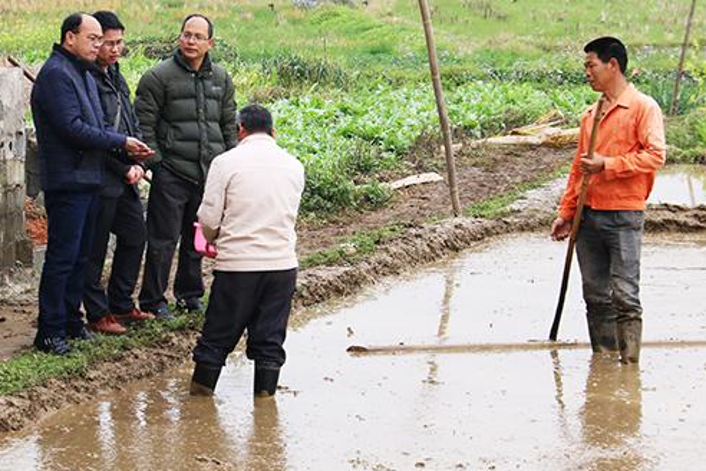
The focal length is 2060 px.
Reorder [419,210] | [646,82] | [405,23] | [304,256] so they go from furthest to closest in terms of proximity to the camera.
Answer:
[405,23] > [646,82] > [419,210] > [304,256]

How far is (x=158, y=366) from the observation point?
11.8 m

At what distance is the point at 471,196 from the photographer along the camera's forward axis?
20.3m

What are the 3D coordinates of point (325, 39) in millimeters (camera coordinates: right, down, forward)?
(-583, -4081, 42881)

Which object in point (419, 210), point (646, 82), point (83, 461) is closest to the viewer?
point (83, 461)

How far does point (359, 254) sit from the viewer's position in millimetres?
15648

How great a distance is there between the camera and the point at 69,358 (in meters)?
11.2

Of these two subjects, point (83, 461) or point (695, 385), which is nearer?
point (83, 461)

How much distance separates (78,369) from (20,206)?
2.98m

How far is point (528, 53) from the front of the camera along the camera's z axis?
4222cm

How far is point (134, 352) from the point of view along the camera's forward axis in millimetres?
11742

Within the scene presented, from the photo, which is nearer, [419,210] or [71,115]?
[71,115]

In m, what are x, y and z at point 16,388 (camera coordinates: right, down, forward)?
(-1.70, 0.77, 10.45)

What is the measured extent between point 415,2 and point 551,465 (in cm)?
4597

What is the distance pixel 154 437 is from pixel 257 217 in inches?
53.6

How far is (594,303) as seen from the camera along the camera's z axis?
12435 millimetres

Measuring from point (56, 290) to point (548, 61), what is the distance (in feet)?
92.8

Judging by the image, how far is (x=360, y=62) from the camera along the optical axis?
38998 mm

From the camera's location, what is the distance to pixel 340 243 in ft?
53.5

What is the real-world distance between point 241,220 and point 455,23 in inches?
1555

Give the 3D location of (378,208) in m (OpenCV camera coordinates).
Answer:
(0.23, -0.25, 19.01)

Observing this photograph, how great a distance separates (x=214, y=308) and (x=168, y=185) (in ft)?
5.93

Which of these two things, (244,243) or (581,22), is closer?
(244,243)
